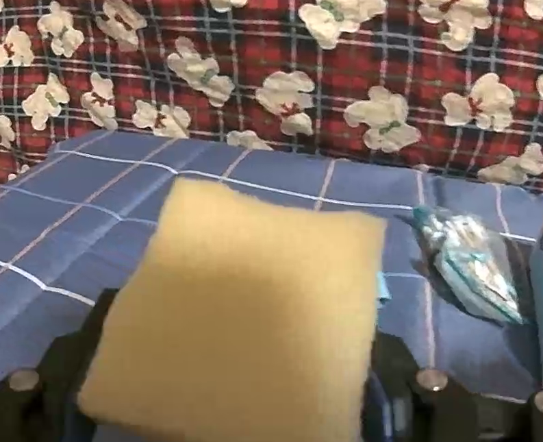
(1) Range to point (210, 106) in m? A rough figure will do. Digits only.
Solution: 0.45
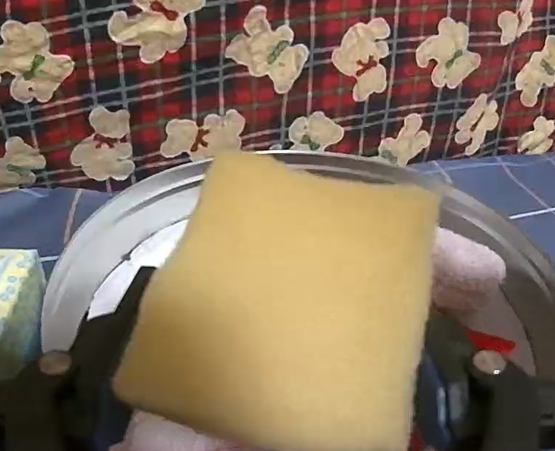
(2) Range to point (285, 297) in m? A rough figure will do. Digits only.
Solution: 0.09
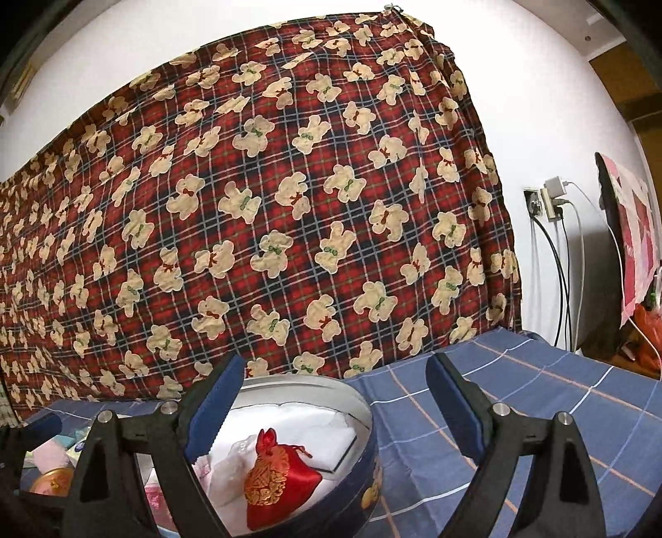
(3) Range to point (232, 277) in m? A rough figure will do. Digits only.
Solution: 0.39
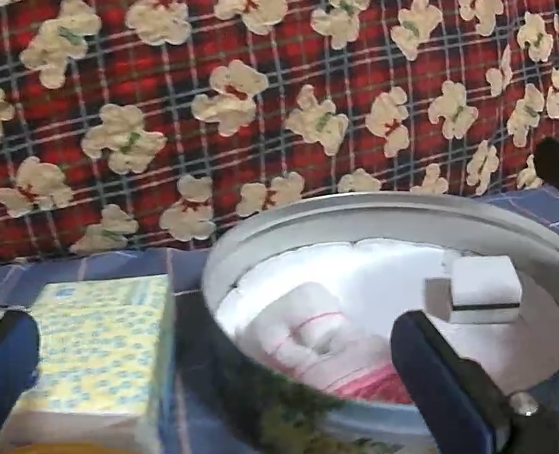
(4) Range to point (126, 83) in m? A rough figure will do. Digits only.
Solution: 0.36
